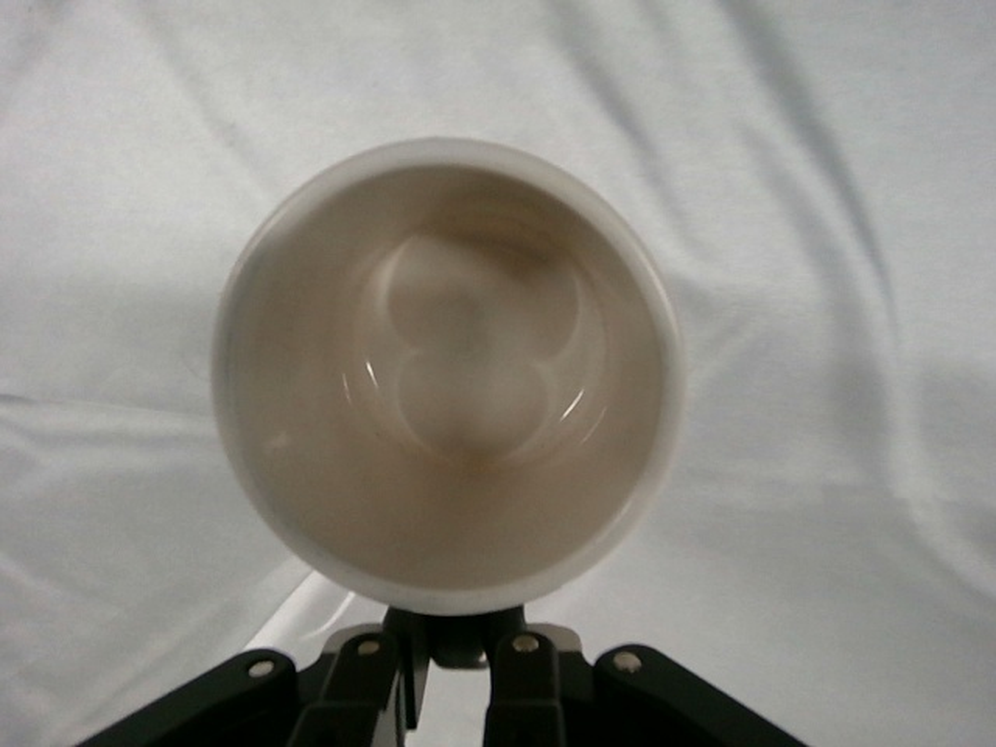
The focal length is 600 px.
Prompt: Taking the cloth at 794,151 as reference, does the cup lie to the right or left of it in the picture? Return JSON.
Response: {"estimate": "left"}

Prompt: Would the gripper, opening to 3 inches, be too small for the cup? Return JSON.
Response: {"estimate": true}

Prompt: Starting from the cloth at 794,151, which way in the image do you go to reach the cup: up or down? Return JSON.
Response: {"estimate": "down"}

